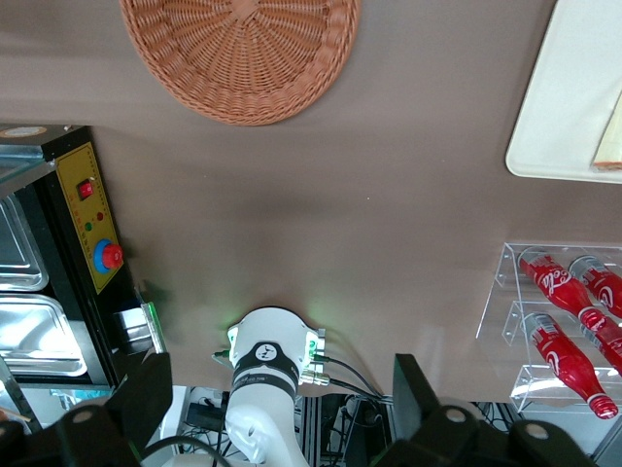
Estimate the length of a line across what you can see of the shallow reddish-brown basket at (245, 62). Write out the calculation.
True size ≈ 25.9 cm
Opposite edges: (146, 62), (344, 62)
Size in the image = 344 - 146 = 198 px
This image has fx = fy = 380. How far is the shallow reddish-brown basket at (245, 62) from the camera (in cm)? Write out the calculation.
Depth = focal length × true size / size in the image = 380 × 25.9 / 198 = 49.7 cm
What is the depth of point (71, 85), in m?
0.56
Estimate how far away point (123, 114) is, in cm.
58.0
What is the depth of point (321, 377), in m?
0.81
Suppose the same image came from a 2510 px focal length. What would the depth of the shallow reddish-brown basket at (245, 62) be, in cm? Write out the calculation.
Depth = focal length × true size / size in the image = 2510 × 25.9 / 198 = 328.3 cm
